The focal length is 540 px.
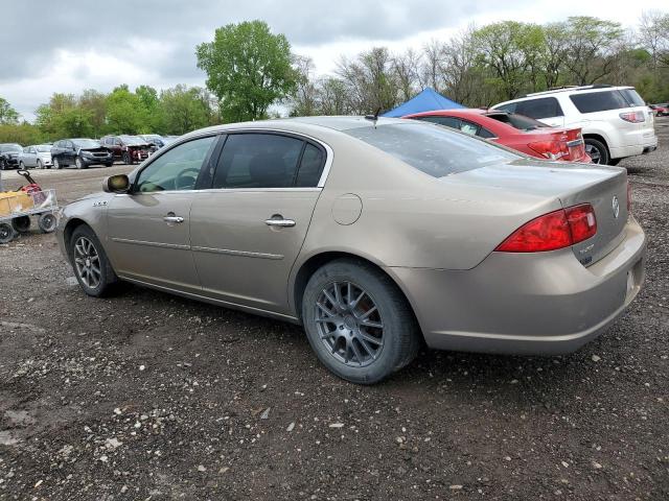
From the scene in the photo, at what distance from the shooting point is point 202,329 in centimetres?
405

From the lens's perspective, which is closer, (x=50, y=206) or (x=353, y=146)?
(x=353, y=146)

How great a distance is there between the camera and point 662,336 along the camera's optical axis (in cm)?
339

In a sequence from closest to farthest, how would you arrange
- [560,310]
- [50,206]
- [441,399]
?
[560,310]
[441,399]
[50,206]

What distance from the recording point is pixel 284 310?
335 cm

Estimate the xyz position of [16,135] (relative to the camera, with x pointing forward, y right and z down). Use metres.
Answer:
(75.38, -44.10, -16.00)

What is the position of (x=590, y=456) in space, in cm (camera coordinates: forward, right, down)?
(235, 111, 89)

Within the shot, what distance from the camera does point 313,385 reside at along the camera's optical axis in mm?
3117

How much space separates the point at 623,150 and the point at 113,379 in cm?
952

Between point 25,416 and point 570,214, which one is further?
point 25,416

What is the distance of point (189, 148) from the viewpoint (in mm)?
4047

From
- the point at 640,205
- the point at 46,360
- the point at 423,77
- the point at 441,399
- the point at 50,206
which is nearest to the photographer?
the point at 441,399

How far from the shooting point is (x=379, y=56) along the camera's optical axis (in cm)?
4344

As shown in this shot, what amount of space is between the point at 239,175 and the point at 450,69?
4659cm

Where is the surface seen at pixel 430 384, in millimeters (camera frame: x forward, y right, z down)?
(3033, 533, 749)

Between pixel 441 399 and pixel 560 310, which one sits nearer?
pixel 560 310

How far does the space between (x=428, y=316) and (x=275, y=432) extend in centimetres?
95

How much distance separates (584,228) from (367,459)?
4.83 ft

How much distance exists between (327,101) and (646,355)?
145 ft

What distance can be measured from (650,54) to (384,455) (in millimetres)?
71038

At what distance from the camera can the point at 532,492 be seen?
85.5 inches

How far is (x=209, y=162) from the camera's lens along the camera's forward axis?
381 cm

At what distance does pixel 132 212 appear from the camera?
13.9ft
